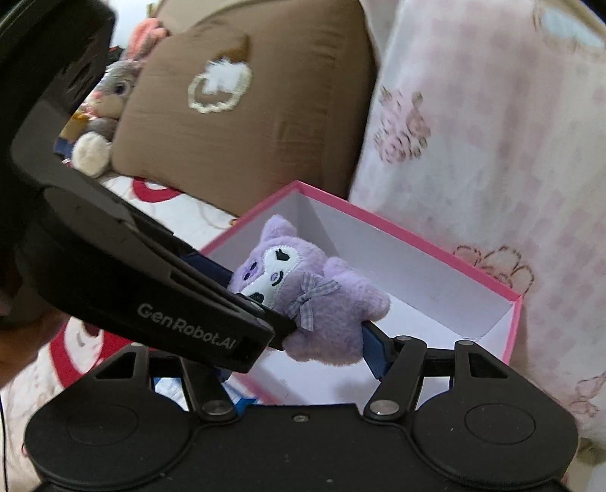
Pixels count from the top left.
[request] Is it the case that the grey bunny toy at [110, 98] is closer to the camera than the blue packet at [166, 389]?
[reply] no
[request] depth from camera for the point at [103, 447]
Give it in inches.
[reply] 1.4 inches
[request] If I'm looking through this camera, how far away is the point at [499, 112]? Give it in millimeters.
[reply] 165 millimeters
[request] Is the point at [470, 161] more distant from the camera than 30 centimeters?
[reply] no
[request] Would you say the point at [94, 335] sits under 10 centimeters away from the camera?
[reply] no
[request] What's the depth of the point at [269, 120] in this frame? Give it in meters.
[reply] 0.288 meters
